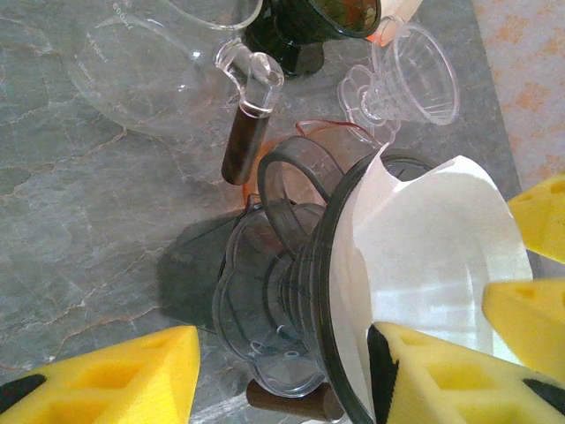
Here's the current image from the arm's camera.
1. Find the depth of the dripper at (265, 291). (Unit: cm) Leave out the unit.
16.8
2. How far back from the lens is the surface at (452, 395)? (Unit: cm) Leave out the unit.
5.8
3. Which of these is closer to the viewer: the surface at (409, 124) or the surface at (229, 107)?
surface at (229, 107)
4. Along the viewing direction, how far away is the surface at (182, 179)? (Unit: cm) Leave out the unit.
26.2
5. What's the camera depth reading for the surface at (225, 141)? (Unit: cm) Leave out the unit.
29.0
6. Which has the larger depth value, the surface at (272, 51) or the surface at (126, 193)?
surface at (272, 51)
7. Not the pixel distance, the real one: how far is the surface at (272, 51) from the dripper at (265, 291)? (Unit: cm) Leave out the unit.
25.2
